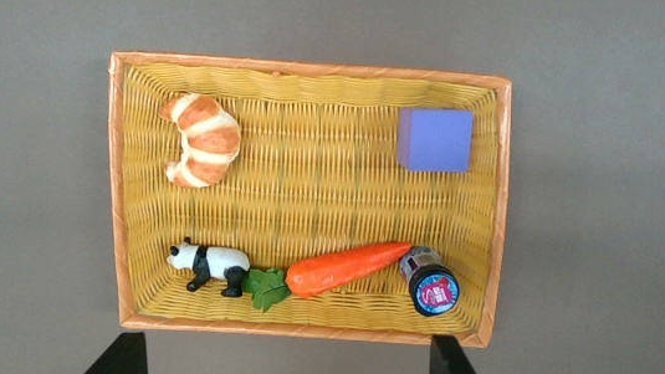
(1) For a student exercise: find the displacement, in the gripper frame, from the fingertips to the basket at 316,183.
Options: 0.3 inches to the right; 1.1 inches up; 15.0 inches forward | 0.3 inches to the right; 1.1 inches down; 15.0 inches forward
Solution: 0.3 inches to the right; 1.1 inches up; 15.0 inches forward
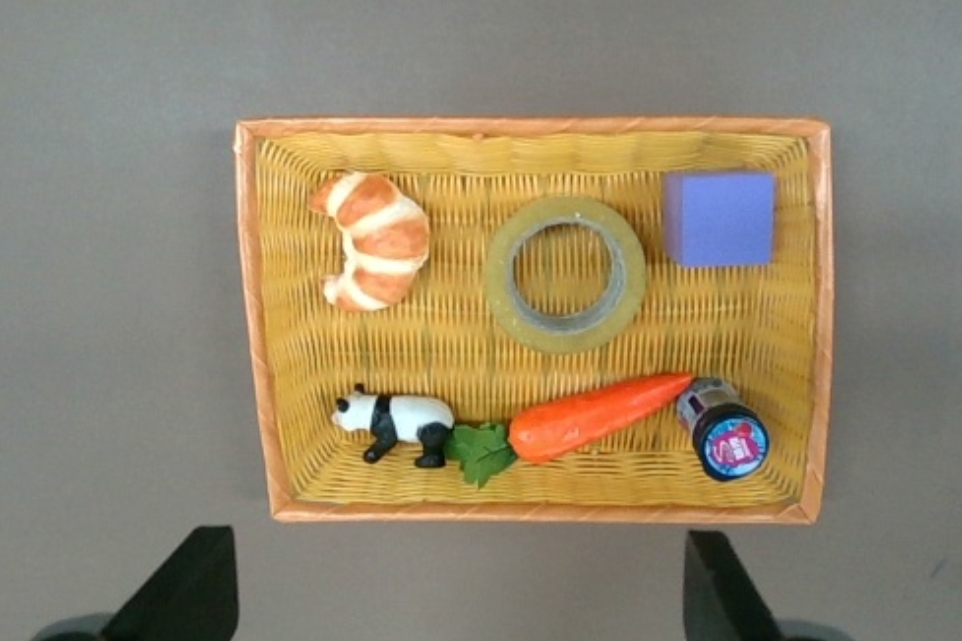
(2) For a student exercise: find the displacement, in the gripper frame, from the fingertips to the tape at 587,329.
Options: 2.5 inches to the right; 0.0 inches up; 14.5 inches forward | 2.5 inches to the left; 0.0 inches up; 14.5 inches forward
Solution: 2.5 inches to the right; 0.0 inches up; 14.5 inches forward
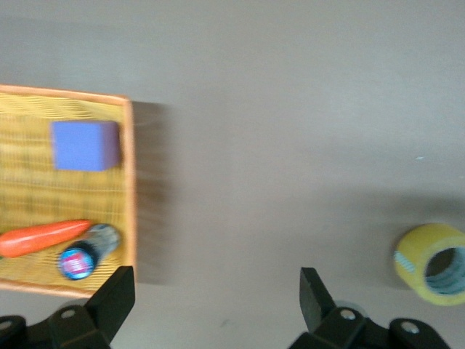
(3) For a student exercise: find the displacement, in the gripper frame, from the fingertips to the basket at 39,194.
Options: 11.4 inches to the right; 0.5 inches up; 10.5 inches forward | 11.4 inches to the left; 0.5 inches up; 10.5 inches forward
Solution: 11.4 inches to the left; 0.5 inches up; 10.5 inches forward
